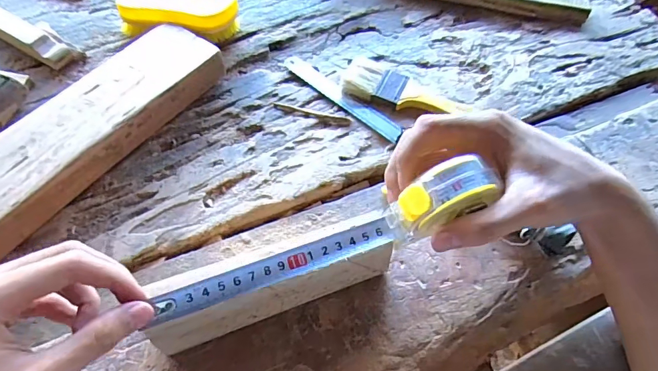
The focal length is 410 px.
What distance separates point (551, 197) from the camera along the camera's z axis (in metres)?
0.242

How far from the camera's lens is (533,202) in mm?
238

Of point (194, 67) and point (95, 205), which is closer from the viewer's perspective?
point (95, 205)

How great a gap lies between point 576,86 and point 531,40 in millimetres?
80

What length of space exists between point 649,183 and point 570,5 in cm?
23.9

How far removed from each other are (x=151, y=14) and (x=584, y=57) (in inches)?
18.83

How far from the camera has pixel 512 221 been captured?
0.238 meters

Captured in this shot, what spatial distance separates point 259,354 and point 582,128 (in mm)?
382

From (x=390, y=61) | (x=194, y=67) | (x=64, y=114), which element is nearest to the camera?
(x=64, y=114)

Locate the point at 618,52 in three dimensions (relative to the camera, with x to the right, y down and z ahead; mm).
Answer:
(334, -154, 477)

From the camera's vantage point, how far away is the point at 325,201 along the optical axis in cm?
37.7

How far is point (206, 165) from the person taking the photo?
381 millimetres

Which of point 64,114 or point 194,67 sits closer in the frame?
point 64,114

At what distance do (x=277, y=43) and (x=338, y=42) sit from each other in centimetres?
7.1

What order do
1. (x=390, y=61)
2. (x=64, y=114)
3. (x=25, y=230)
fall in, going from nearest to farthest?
1. (x=25, y=230)
2. (x=64, y=114)
3. (x=390, y=61)

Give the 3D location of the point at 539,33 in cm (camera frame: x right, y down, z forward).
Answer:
(25.1, -18.0, 49.1)

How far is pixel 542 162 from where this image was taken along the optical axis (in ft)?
0.829

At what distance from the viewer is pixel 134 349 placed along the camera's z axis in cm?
29.6

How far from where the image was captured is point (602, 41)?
48.5 cm

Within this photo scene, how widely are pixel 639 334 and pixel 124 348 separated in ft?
1.154

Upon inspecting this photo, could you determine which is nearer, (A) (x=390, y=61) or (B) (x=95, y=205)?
(B) (x=95, y=205)

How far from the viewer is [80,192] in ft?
1.165

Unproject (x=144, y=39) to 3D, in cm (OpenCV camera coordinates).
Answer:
(-18.3, -14.4, 40.9)
